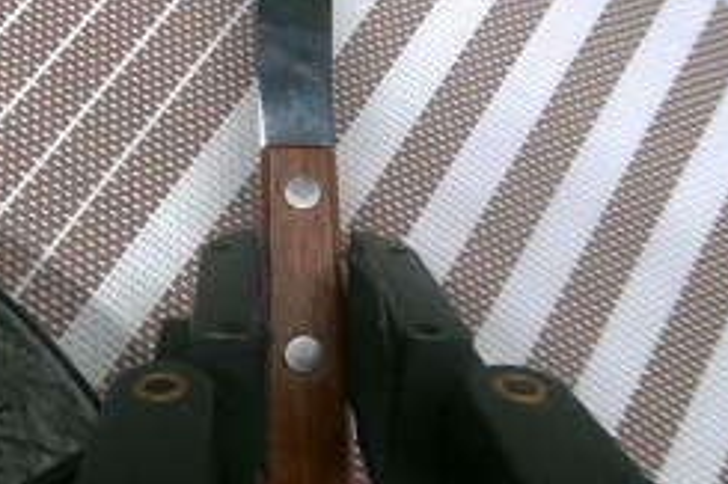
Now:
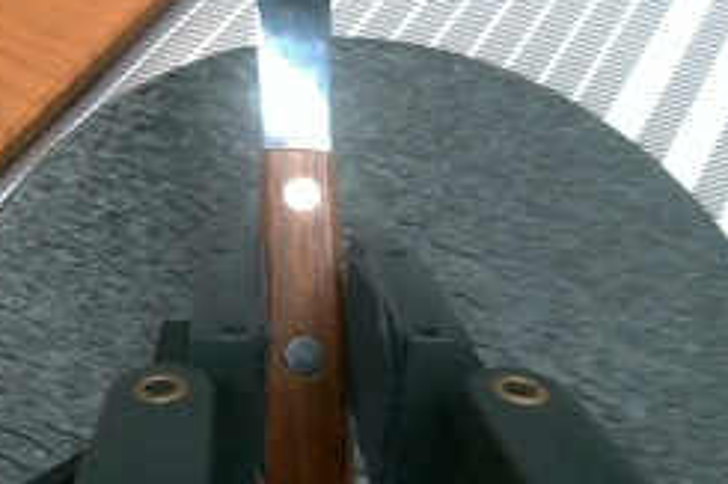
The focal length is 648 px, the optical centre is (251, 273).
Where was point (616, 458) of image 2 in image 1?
on the gripper
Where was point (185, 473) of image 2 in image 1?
on the gripper
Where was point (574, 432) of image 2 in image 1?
on the gripper
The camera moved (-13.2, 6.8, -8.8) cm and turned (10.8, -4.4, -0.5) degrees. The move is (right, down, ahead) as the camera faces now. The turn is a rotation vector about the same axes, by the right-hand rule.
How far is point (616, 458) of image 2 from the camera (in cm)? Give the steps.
Same point in image 1: it moves with the camera, so can't triangulate
Estimated depth ~ 6.1 cm
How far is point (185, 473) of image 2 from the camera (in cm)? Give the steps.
Same point in image 1: it moves with the camera, so can't triangulate
Estimated depth ~ 5.9 cm
